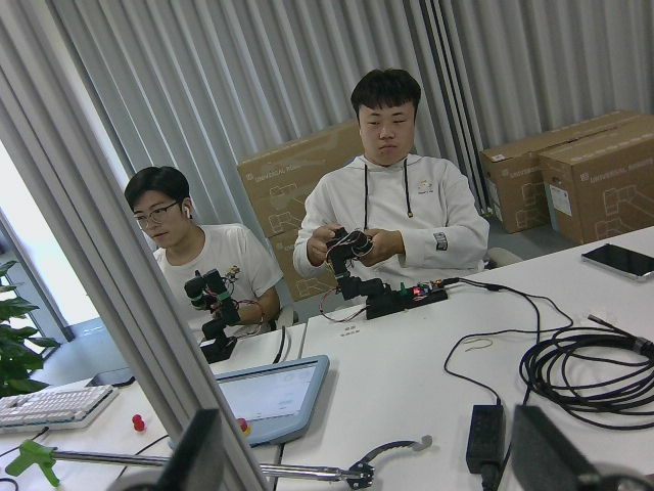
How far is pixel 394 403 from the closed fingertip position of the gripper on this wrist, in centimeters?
72.1

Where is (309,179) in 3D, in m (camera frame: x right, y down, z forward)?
(-0.121, -0.400, 2.884)

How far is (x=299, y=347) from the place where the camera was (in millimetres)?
1118

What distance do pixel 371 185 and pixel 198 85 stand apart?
7.075 ft

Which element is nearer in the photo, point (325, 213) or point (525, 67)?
point (325, 213)

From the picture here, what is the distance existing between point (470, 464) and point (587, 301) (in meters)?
0.452

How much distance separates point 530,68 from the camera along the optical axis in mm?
3043

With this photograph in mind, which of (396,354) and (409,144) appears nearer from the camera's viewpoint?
(396,354)

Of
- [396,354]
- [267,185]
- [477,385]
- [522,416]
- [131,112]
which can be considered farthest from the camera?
[131,112]

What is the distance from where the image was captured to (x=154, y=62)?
10.236 ft

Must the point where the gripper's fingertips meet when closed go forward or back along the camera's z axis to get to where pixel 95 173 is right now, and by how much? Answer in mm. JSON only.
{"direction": "forward", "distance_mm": 228}

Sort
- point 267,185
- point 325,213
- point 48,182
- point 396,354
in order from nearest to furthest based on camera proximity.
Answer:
1. point 48,182
2. point 396,354
3. point 325,213
4. point 267,185

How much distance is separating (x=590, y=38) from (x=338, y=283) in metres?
2.811

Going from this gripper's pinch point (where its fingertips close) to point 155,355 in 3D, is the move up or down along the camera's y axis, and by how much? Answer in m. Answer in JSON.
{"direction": "down", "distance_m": 0.044}

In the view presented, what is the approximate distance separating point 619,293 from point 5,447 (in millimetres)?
1406

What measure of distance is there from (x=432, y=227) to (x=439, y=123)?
6.389 ft

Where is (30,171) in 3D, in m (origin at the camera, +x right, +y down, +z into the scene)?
(-0.243, -0.060, 0.385)

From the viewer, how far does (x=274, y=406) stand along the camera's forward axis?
0.890 metres

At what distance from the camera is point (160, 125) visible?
326.1 centimetres

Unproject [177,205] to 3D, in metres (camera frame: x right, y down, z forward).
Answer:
(-0.462, -0.123, 1.447)

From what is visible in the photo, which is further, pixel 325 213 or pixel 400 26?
pixel 400 26

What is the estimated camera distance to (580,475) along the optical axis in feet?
0.358

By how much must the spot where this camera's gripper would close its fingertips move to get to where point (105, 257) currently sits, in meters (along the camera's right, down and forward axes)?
(-0.203, -0.048, 0.247)

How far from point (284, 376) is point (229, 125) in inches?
101.54

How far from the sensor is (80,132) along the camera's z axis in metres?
0.383

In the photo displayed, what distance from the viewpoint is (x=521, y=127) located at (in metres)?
3.164

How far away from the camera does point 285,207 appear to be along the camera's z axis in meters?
2.932
